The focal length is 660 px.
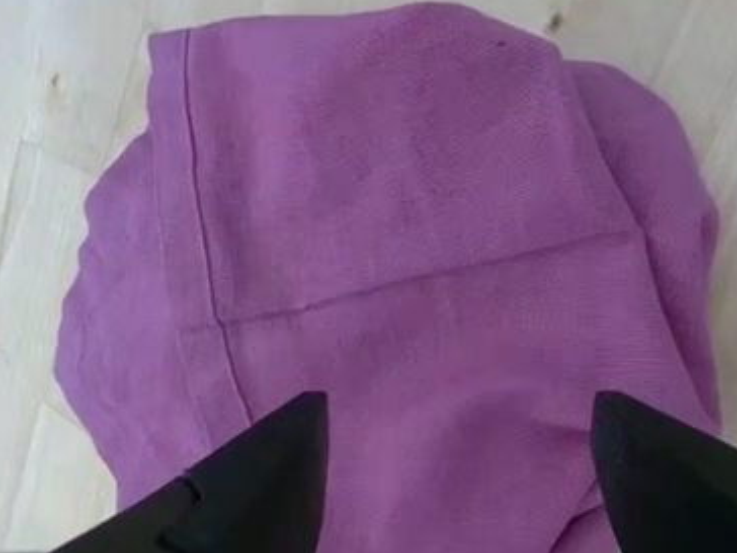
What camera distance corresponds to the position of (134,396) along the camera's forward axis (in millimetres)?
200

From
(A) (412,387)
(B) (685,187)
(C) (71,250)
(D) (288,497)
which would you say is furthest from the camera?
(C) (71,250)

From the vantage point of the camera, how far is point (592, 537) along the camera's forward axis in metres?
0.156

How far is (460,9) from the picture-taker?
0.483 feet

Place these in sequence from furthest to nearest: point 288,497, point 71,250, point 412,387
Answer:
point 71,250 → point 412,387 → point 288,497

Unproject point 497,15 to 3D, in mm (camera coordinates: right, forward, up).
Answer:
(36, 182, 72)

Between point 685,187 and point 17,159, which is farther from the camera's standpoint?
point 17,159

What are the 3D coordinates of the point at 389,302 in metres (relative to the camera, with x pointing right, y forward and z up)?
(0.006, 0.168, -0.007)

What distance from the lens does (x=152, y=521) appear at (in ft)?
0.210

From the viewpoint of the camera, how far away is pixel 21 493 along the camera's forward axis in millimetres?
278

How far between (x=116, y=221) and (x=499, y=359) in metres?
0.122

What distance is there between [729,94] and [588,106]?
37 mm

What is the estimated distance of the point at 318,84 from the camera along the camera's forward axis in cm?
16.1

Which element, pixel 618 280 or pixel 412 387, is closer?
pixel 618 280

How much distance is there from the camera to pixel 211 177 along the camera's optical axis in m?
0.181

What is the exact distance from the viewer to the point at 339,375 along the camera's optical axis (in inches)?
6.84

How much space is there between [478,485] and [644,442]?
0.274 ft

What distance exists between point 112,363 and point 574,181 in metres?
0.146

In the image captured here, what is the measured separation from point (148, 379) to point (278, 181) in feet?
0.237

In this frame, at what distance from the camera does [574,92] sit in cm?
14.6

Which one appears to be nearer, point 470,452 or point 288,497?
point 288,497

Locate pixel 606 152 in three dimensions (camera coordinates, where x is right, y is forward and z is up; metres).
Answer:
(0.054, 0.148, 0.028)
